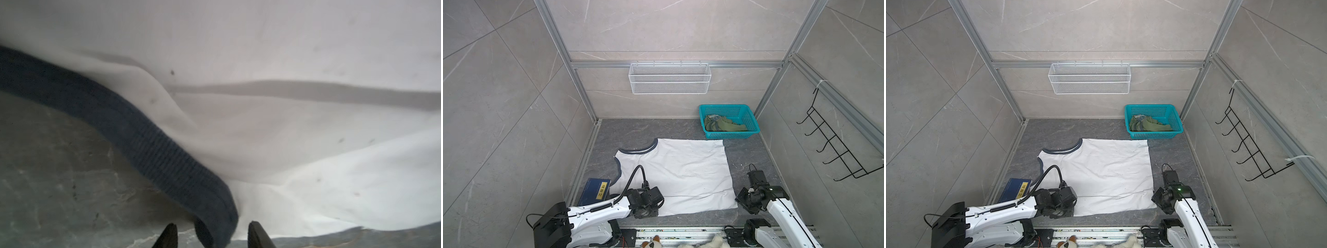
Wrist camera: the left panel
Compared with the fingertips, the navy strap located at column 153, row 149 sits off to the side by three centimetres left.
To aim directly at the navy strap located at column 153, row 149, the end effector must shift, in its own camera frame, up.
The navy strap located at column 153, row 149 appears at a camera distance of nine centimetres.
